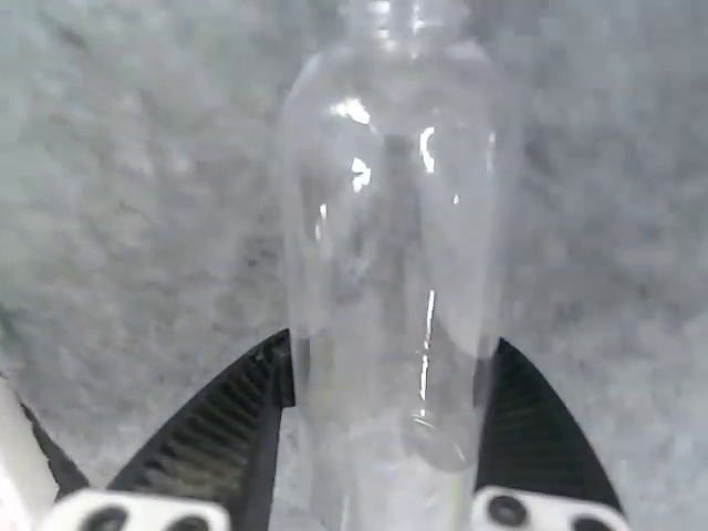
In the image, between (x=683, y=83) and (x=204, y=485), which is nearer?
(x=204, y=485)

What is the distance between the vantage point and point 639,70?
10.6 cm

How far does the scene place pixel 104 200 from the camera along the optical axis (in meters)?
0.131

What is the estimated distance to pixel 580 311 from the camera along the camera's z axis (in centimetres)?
13.3

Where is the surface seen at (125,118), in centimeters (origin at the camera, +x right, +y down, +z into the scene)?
(-5.8, -3.6, 12.2)

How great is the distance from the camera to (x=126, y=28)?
0.113 m

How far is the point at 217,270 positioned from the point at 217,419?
0.167 ft

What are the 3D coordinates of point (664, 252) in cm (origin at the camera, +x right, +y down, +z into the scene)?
(7.4, -0.3, 12.4)

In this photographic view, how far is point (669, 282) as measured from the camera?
127mm

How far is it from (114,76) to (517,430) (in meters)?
0.118

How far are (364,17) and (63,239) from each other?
0.099 m

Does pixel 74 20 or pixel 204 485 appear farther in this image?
pixel 74 20

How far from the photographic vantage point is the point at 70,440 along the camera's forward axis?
164mm

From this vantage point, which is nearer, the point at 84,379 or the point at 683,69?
the point at 683,69

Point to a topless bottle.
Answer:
(387, 221)

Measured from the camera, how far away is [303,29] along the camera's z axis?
109 mm

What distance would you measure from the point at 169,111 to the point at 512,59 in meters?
0.080

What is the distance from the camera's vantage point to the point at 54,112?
0.123 m
